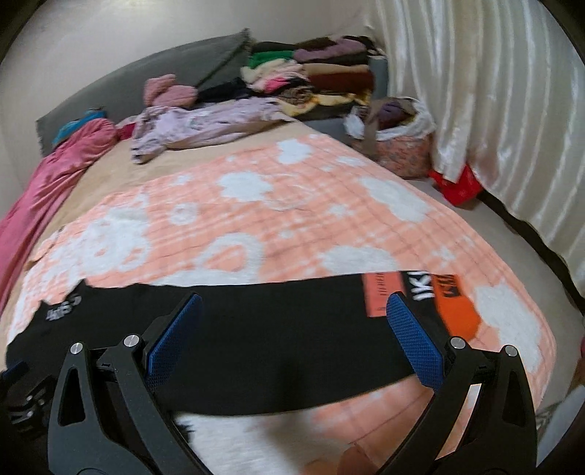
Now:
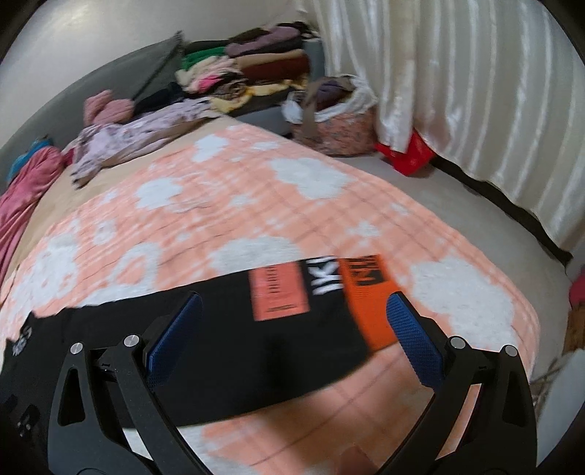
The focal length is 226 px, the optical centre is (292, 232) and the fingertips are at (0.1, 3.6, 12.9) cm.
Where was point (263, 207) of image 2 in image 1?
[361, 220]
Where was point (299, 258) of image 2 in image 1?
[400, 269]
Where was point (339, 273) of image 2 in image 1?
[431, 285]
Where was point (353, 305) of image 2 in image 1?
[440, 311]
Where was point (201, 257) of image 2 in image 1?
[308, 256]
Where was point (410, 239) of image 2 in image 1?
[476, 266]
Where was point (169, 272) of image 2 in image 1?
[276, 265]
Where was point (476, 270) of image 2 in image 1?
[519, 298]
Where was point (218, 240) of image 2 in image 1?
[324, 243]
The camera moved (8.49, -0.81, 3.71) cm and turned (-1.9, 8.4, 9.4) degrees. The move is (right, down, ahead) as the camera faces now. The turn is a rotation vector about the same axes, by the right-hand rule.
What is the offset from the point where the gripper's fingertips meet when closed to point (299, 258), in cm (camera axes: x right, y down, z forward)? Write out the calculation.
In image 1: (400, 269)
Lens distortion: too large to triangulate
Depth ≈ 21.8 cm
Right of the camera = (x - centre x) * depth / focal length = (299 - 292) * 21.8 / 226 = 0.7 cm
Down from the camera = (y - centre y) * depth / focal length = (258 - 232) * 21.8 / 226 = 2.5 cm
From the fingertips = (right, down, depth) - fingertips = (0.7, 2.5, 21.8) - (0.1, 3.6, 12.9) = (0.6, -1.1, 8.9) cm
Between the fingers? no
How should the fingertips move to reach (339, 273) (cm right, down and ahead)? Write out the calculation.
In image 1: (431, 285)
Lens distortion: too large to triangulate
Depth ≈ 19.2 cm
Right of the camera = (x - centre x) * depth / focal length = (339 - 292) * 19.2 / 226 = 4.0 cm
Down from the camera = (y - centre y) * depth / focal length = (273 - 232) * 19.2 / 226 = 3.5 cm
From the fingertips = (right, down, depth) - fingertips = (4.0, 3.5, 19.2) - (0.1, 3.6, 12.9) = (3.9, -0.1, 6.3) cm
Between the fingers? no
